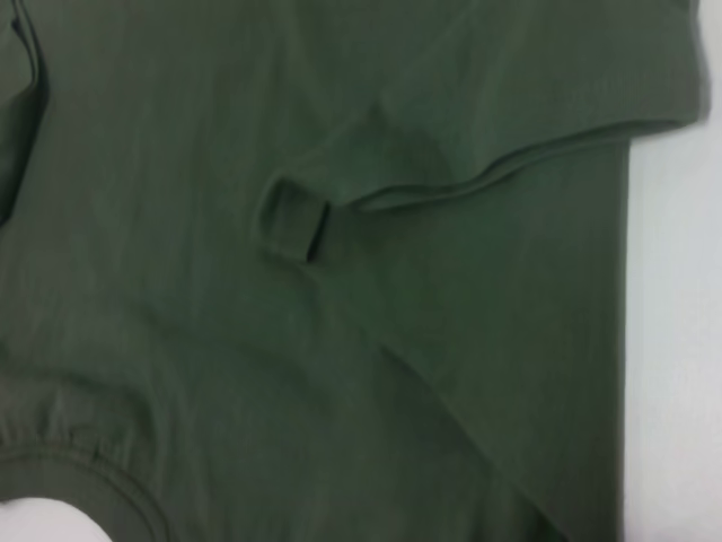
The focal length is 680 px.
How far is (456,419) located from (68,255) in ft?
0.804

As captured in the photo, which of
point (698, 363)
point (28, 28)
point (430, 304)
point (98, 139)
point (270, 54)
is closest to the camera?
point (698, 363)

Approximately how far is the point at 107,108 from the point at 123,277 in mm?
101

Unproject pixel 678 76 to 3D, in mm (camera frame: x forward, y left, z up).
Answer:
(200, -90, 57)

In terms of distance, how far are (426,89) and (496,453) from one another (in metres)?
0.129

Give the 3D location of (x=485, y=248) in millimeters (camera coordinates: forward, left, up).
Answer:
(228, -40, 8)

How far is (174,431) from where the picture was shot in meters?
0.296

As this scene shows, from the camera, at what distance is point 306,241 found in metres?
0.271

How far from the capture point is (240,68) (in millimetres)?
319

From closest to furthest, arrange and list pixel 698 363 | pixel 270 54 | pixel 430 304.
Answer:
pixel 698 363, pixel 430 304, pixel 270 54

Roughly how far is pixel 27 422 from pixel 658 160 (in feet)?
1.054

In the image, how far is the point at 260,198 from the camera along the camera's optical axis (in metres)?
0.286

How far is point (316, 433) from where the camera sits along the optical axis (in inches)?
9.97

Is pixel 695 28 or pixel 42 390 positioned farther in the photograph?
pixel 42 390

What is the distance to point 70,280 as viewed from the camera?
0.362 metres

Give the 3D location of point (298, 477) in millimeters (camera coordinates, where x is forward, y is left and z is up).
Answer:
(254, 25, -76)

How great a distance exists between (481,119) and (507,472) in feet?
0.377

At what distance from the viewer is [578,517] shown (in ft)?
0.649

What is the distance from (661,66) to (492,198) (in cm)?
6.3

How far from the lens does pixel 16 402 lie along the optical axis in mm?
363

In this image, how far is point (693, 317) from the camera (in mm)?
190

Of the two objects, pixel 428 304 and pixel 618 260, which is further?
pixel 428 304
